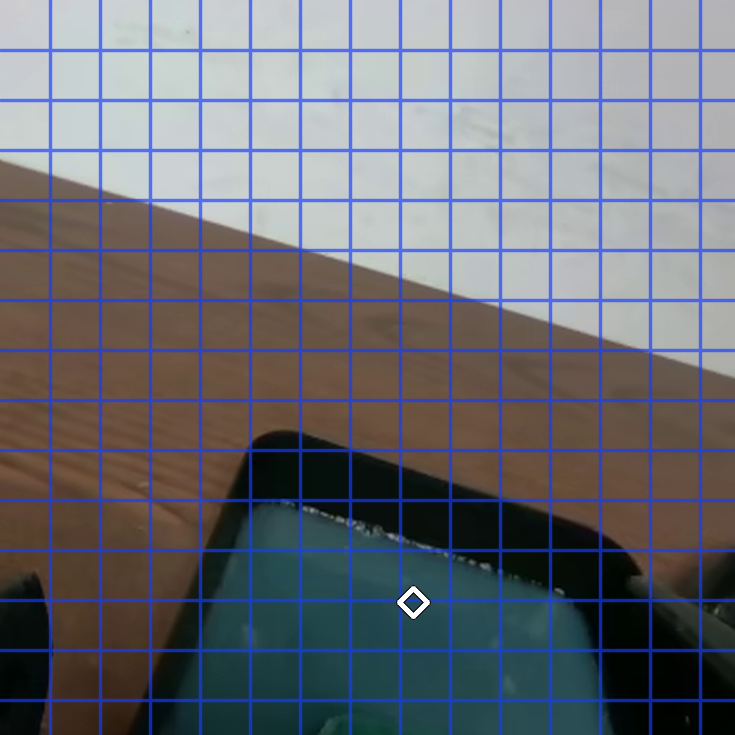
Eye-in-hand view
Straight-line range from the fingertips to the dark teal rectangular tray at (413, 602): 8.7 inches.
